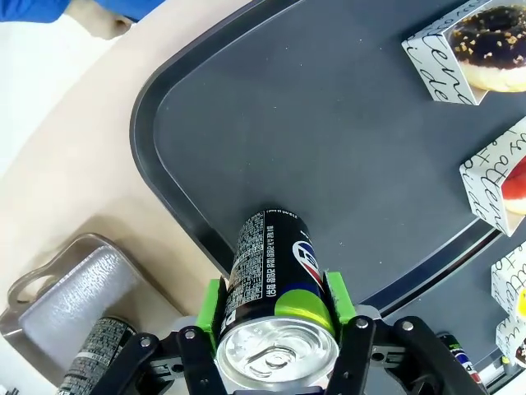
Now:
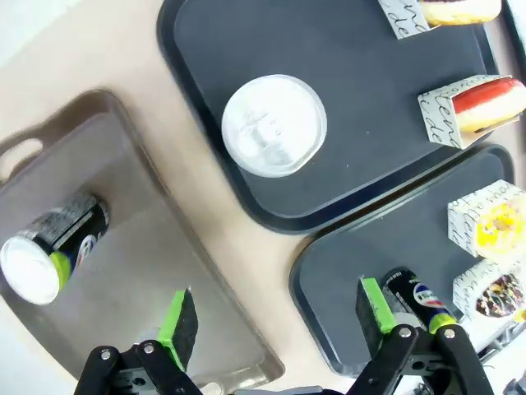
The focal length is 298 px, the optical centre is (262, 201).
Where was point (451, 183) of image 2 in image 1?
[495, 247]
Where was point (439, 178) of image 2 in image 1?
[482, 246]
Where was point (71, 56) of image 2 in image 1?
[54, 187]
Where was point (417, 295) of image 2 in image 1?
hidden
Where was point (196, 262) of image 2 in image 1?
hidden
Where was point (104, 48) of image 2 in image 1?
[84, 177]
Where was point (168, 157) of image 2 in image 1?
[184, 282]
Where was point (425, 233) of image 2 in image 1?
[466, 299]
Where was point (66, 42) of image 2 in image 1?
[44, 171]
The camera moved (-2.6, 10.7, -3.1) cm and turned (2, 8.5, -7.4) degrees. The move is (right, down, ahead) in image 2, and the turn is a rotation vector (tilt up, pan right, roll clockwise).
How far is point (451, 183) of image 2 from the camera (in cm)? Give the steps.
In image 1: (495, 247)
Lens distortion: too large to triangulate
Depth ≈ 30.6 cm
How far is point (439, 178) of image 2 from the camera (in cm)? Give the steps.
In image 1: (482, 246)
Lens distortion: too large to triangulate
Depth ≈ 29.9 cm
